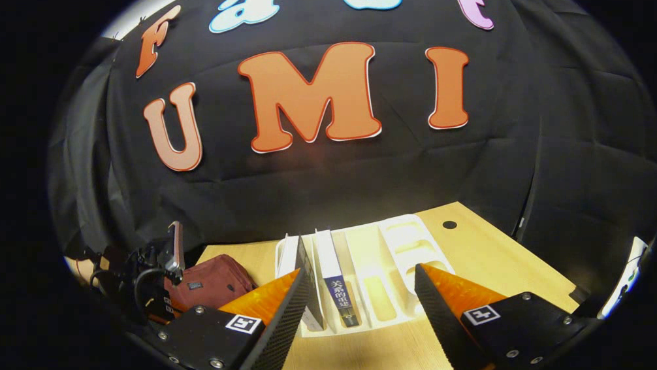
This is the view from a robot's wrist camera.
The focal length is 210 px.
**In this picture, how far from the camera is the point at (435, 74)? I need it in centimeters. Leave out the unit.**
49.4

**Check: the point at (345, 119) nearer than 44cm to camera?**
no

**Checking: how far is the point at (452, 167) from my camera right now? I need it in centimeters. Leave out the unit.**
67.7

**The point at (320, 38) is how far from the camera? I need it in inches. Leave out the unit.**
17.3

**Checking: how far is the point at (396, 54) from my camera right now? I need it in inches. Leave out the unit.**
18.4

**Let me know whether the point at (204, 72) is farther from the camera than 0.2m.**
yes

